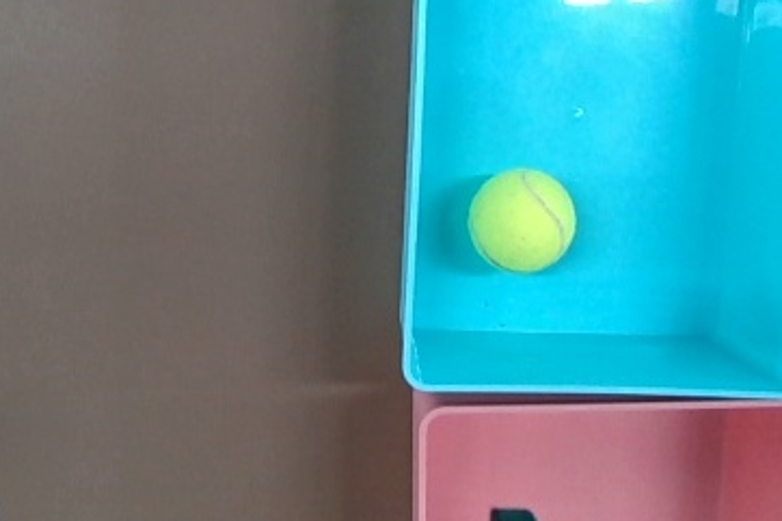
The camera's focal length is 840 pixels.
Operator: To push the pink bin at (681, 511) out of the shot without it ever being centred, should the camera turn right or left?
[A] left
[B] right
Robot: A
Operator: If the camera had to dodge the tennis ball at (523, 221), which way should it dodge, left or right?
[A] right
[B] left
Robot: B
Operator: If this photo were printed as a transparency, would the pink bin at (681, 511) appear on the right or left when viewed face-down?
[A] left
[B] right
Robot: A
Operator: If I pad the canvas so the tennis ball at (523, 221) ends up centred, which side needs no padding, left or right?
[A] right
[B] left
Robot: B
